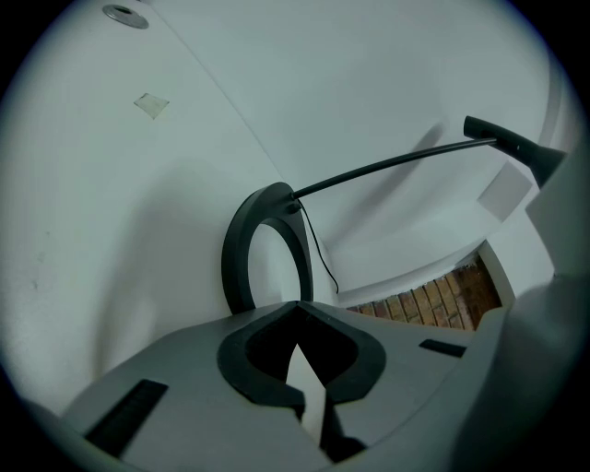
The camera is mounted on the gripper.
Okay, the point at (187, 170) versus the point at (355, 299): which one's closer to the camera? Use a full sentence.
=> Comparing the point at (187, 170) with the point at (355, 299), the nearer to the camera is the point at (187, 170).
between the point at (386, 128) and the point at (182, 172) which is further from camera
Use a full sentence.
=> Comparing the point at (386, 128) with the point at (182, 172), the object at greater depth is the point at (386, 128).
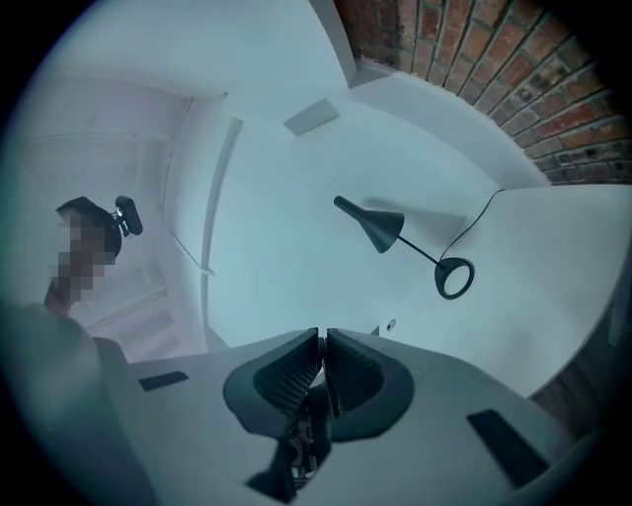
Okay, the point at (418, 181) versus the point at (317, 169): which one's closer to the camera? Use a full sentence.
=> Comparing the point at (418, 181) with the point at (317, 169), the nearer to the camera is the point at (418, 181).
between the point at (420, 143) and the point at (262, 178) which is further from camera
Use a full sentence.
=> Comparing the point at (420, 143) with the point at (262, 178), the object at greater depth is the point at (262, 178).
